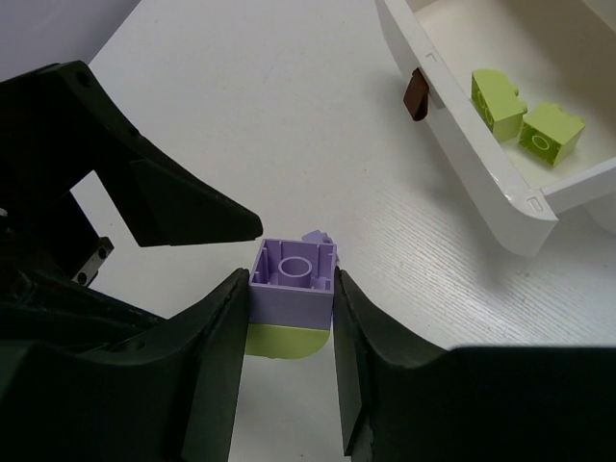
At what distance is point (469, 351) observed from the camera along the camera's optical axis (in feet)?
0.112

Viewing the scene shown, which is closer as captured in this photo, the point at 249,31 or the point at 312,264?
the point at 312,264

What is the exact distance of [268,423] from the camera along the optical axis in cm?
36.5

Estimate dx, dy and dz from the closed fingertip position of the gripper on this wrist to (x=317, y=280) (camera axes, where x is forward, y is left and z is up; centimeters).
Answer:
(0.1, -1.0, -0.1)

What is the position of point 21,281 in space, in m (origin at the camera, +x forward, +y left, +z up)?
(0.117, 0.090, -0.014)

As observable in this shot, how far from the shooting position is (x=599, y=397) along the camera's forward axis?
0.031 m

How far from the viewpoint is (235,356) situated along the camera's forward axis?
113 mm

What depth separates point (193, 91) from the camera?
0.556 m

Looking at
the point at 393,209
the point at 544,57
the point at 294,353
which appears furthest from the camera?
the point at 393,209

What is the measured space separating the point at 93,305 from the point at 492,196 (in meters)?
0.220

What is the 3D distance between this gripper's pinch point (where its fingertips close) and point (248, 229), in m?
0.062

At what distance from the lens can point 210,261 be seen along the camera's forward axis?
449 mm

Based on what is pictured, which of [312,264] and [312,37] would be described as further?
[312,37]

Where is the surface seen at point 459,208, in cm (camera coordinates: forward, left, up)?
(36.6, -14.7, 2.8)

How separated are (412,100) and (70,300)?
0.261 m

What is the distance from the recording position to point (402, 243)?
37.5cm

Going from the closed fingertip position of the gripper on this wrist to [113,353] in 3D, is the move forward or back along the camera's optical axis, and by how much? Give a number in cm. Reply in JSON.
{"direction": "back", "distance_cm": 8.1}

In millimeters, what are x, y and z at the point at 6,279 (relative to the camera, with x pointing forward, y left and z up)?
(114, 93, -13)

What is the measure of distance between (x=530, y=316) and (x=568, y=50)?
8.34 inches

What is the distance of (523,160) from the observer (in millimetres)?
275

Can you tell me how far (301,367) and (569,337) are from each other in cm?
23.3

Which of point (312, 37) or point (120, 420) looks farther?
point (312, 37)

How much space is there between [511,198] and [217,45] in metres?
0.518

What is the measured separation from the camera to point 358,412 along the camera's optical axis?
0.247 feet

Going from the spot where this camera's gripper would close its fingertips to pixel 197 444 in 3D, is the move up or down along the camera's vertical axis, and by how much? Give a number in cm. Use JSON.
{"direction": "down", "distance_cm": 2.6}

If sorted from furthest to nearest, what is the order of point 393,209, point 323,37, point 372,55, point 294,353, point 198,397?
1. point 323,37
2. point 372,55
3. point 393,209
4. point 294,353
5. point 198,397

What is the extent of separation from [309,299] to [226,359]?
0.044 meters
